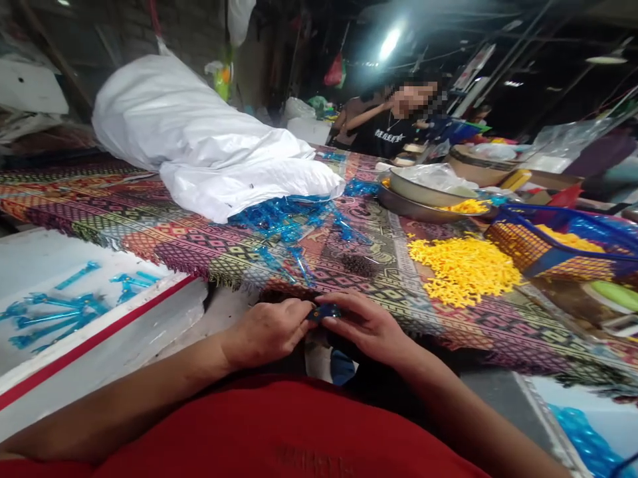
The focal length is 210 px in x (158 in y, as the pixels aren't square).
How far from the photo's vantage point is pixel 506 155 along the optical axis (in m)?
1.166

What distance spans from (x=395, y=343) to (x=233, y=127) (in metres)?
0.638

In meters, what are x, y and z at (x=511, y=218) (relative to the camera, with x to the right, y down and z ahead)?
(0.491, -0.072, 0.655)

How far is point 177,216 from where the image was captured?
1.469 ft

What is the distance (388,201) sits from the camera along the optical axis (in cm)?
73.7

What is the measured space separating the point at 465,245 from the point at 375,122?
1.260 metres

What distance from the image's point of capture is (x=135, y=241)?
1.148ft

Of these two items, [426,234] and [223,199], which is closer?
[223,199]

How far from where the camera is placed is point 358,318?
26.8cm

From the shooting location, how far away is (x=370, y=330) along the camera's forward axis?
256mm

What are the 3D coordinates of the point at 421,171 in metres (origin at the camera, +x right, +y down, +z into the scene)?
(0.280, -0.252, 0.654)

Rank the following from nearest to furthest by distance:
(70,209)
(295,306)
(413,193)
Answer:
(295,306) → (70,209) → (413,193)

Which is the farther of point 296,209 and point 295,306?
point 296,209

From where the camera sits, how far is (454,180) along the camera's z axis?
66.0 centimetres

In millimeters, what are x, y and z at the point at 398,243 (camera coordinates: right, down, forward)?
(200, 17, 597)

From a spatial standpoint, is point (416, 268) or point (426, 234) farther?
point (426, 234)

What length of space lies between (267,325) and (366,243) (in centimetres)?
39.0

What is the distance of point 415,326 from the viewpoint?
1.268 feet

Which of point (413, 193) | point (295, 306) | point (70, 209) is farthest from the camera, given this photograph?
point (413, 193)

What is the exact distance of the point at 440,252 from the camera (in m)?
0.572

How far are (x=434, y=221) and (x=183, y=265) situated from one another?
722mm

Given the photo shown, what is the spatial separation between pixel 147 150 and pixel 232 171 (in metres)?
0.178

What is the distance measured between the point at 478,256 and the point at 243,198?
582 millimetres
